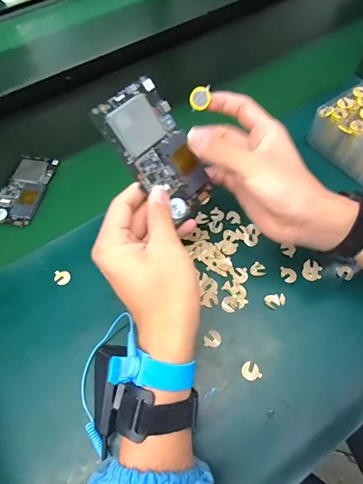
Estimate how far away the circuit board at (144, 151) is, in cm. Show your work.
Opposite edges: (114, 95), (196, 214)
Real span ≈ 13.4 cm
Apparent span = √((196 − 114)² + (214 − 95)²) = 145 px
Focal length ≈ 320 px
Distance from the camera = focal length × real span ÷ apparent span = 320 × 13.4 ÷ 145 = 29.6 cm
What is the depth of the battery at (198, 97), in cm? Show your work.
Opposite edges: (200, 85), (200, 112)
Real span ≈ 2.6 cm
Apparent span = 112 − 85 = 27 px
Distance from the camera = focal length × real span ÷ apparent span = 320 × 2.6 ÷ 27 = 30.8 cm
